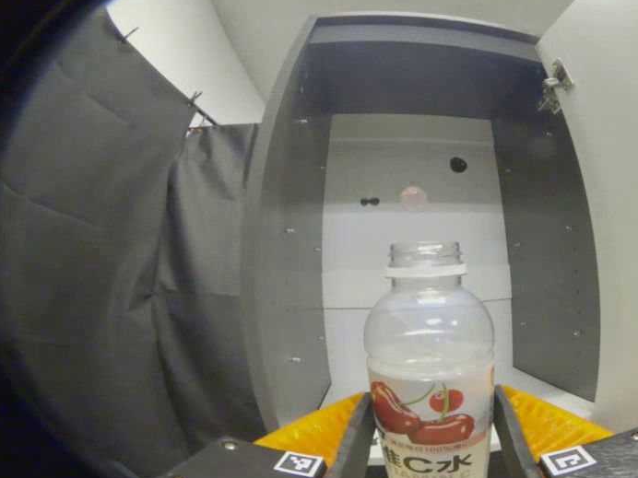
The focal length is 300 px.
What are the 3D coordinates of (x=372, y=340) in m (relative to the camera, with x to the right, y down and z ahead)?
(0.020, 0.047, 0.114)

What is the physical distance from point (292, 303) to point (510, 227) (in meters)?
0.419

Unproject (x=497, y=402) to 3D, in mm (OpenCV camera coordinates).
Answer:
(73, 88, 97)

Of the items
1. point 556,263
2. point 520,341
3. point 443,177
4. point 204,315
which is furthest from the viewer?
point 204,315

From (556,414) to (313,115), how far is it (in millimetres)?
482

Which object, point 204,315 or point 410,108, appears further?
point 204,315

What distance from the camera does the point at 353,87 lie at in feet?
1.574

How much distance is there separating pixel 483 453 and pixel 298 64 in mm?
445

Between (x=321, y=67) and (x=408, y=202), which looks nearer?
(x=321, y=67)

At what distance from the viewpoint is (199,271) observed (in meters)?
1.027

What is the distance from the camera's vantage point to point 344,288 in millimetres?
531

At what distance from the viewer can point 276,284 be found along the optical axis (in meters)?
0.297

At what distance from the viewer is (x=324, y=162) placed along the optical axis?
0.553 metres

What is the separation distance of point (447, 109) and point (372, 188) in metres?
0.253

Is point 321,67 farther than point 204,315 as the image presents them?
No

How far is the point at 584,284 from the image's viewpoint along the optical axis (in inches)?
9.47

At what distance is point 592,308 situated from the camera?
22.3cm

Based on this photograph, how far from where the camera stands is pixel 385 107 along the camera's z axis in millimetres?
551

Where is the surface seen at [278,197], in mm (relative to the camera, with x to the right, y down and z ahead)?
(-45, -49, 315)

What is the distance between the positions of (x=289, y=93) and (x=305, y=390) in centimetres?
40.5

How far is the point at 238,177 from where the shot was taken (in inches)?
44.78

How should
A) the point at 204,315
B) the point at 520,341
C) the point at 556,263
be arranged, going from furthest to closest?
the point at 204,315
the point at 520,341
the point at 556,263

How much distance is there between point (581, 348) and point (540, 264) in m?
0.170
